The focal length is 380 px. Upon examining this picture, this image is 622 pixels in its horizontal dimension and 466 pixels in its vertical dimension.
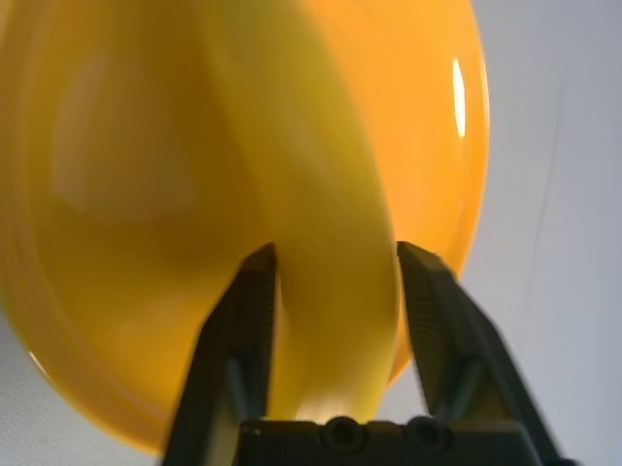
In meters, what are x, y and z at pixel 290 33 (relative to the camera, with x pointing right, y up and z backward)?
(-0.004, 0.050, -0.096)

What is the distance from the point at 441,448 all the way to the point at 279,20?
0.099 m

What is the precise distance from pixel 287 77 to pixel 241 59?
1.2 centimetres

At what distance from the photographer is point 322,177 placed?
0.102 m

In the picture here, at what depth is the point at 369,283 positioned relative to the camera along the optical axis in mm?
112

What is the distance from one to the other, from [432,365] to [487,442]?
3.4 cm

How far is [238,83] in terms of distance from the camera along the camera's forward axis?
9.9 cm

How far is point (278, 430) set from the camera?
0.208ft

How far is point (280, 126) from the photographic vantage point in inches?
3.95

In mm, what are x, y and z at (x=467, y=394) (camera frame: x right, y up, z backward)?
(36, -36, -84)

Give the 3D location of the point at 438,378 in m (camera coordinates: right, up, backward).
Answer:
(0.032, -0.035, -0.091)

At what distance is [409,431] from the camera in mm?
62

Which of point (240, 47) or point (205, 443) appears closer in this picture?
point (205, 443)

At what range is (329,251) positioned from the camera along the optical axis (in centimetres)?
10.8

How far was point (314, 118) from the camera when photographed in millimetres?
99

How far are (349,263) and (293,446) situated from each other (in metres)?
0.057

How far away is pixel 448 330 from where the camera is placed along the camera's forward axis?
90 millimetres

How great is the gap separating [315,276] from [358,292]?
0.014m
